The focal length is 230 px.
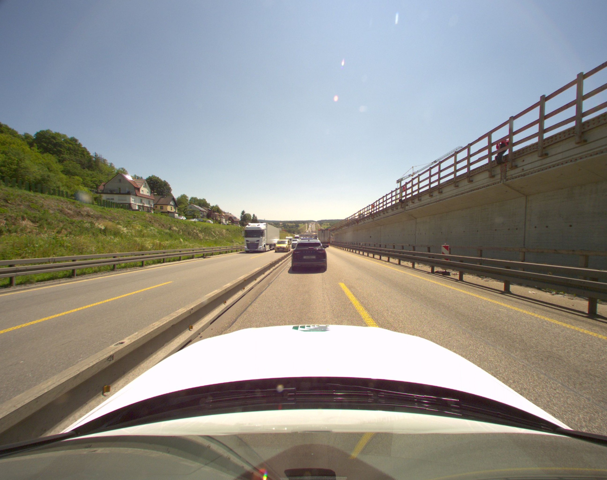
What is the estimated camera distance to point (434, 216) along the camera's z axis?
1698 cm

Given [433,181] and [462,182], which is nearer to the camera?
[462,182]

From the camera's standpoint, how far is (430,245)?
14.6 meters

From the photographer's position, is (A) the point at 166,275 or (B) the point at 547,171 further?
(A) the point at 166,275

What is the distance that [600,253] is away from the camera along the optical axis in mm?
6070

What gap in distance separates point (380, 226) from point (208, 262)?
856 inches

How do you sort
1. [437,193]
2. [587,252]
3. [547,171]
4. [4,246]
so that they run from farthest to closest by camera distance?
[437,193] > [4,246] > [547,171] > [587,252]

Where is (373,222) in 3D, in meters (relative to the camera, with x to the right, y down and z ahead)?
(8.86, -2.12, 30.38)

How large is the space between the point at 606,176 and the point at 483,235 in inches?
213

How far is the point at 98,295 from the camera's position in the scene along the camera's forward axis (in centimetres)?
638

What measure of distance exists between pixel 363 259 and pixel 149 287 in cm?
1395

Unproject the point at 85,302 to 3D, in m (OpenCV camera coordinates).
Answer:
(-5.65, 1.59, 5.77)

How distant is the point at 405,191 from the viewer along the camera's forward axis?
63.0 ft

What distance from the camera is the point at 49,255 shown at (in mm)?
11215

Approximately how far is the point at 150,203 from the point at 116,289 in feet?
278

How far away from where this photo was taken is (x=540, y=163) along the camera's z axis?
8.21 m

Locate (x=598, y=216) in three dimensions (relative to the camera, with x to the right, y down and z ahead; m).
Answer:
(9.42, -0.70, 7.34)

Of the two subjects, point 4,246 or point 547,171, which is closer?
point 547,171

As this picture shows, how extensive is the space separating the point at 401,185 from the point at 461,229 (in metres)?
7.54

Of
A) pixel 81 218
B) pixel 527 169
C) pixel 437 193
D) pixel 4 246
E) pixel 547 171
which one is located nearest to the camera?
pixel 547 171

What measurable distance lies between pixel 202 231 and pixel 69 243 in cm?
3906

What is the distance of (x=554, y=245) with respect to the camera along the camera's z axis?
341 inches

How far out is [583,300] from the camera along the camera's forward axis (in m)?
5.58
